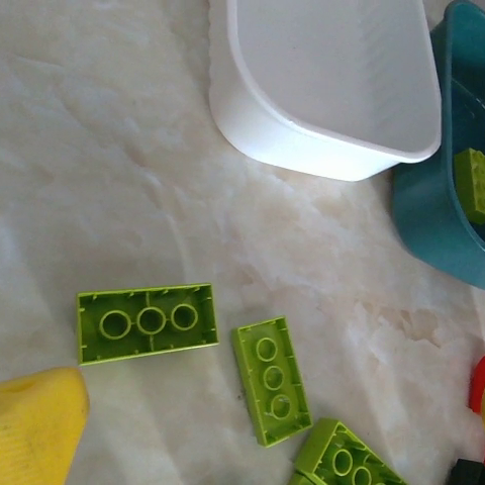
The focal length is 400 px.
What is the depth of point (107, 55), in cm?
23.8
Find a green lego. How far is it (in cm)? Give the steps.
Pixel: (273, 379)
Opposite edges: (256, 322), (286, 438)
Apparent size = √((286 - 256)² + (438 - 322)²) = 120 px
Real size ≈ 6.4 cm
Depth = focal length × real size / apparent size = 400 × 6.4 / 120 = 21.3 cm
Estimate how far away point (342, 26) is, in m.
0.350
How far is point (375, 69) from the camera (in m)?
0.336
